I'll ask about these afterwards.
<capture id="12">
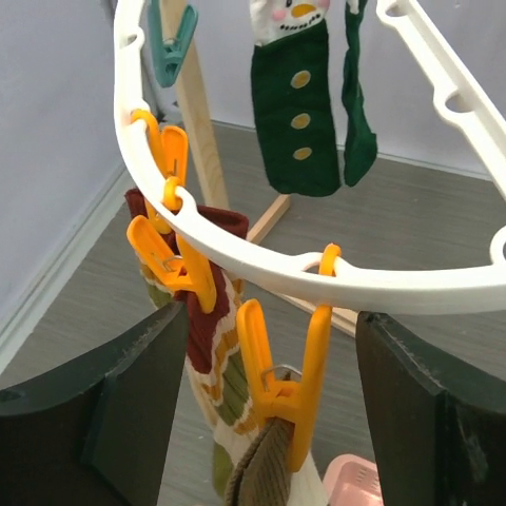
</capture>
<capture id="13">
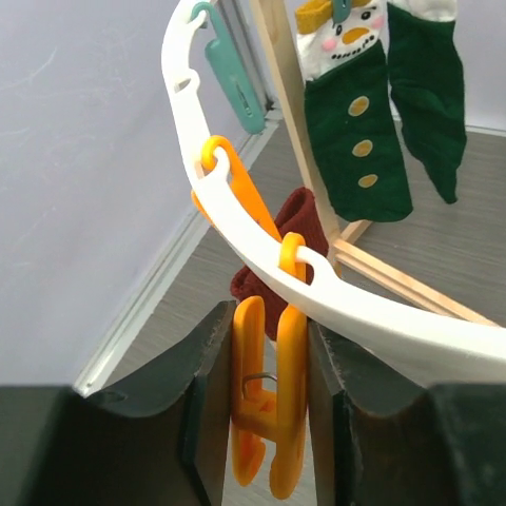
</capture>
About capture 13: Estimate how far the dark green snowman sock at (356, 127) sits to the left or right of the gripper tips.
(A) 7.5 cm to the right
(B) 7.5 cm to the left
A
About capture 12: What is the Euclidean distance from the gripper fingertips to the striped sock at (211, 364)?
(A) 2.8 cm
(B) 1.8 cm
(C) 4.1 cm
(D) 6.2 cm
D
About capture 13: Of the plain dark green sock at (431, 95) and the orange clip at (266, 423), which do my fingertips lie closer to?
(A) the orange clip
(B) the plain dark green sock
A
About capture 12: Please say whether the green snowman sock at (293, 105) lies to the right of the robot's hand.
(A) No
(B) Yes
B
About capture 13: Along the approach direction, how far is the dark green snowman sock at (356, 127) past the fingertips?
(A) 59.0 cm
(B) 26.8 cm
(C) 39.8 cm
B
